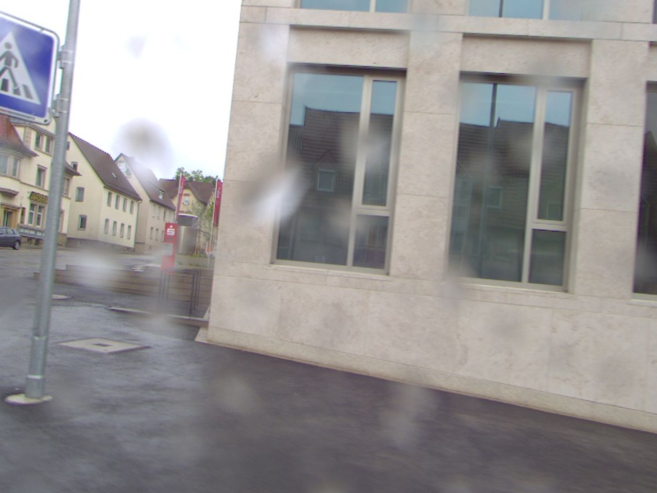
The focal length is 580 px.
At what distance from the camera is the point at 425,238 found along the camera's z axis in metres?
9.05

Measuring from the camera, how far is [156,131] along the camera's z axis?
18.0ft

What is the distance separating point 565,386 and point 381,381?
2716 millimetres

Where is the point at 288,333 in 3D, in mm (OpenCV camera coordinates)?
(-624, 1325, 9085)

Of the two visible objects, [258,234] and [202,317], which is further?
[202,317]

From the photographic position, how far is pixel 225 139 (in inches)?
361

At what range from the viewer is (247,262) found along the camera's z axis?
30.3 ft

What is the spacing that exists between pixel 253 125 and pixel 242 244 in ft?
6.11

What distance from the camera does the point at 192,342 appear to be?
8848 mm

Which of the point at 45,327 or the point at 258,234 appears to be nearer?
the point at 45,327

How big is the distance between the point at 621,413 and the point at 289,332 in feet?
16.5

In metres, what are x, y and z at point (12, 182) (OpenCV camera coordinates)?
(-26.50, -5.12, 48.07)

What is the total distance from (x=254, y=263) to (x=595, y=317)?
17.2ft

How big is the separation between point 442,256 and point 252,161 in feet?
10.9

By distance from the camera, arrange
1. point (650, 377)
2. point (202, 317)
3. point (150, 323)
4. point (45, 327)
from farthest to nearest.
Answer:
point (202, 317) → point (150, 323) → point (650, 377) → point (45, 327)

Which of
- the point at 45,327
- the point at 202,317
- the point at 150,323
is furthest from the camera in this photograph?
the point at 202,317

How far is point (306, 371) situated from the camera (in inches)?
341

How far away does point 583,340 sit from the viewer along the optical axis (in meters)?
8.76

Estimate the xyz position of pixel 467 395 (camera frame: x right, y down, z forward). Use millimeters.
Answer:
(2074, 2142, 8712)

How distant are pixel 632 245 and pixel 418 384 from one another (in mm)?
3729

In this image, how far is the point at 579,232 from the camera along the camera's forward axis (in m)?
8.94

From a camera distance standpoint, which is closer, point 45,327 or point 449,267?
point 45,327

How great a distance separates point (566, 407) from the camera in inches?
341
